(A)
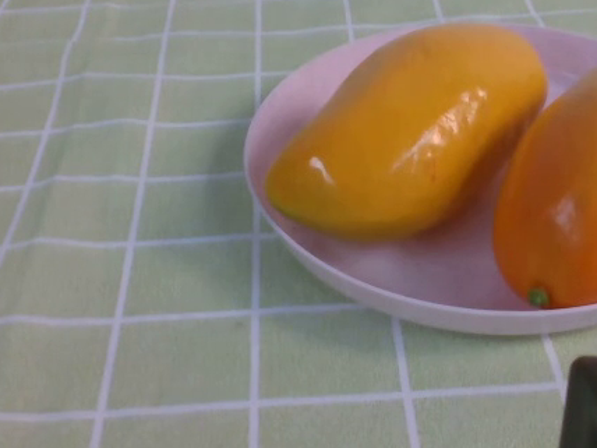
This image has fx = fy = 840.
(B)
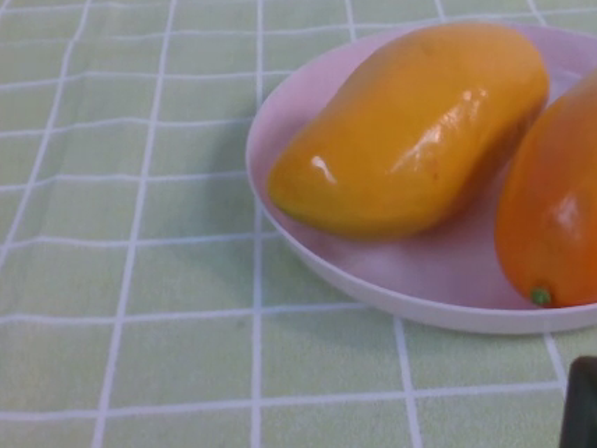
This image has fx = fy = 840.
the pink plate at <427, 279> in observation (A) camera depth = 289 millimetres
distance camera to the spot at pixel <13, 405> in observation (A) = 262 millimetres
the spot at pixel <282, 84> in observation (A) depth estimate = 354 millimetres
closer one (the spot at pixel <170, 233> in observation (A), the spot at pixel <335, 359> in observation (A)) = the spot at pixel <335, 359> in observation (A)
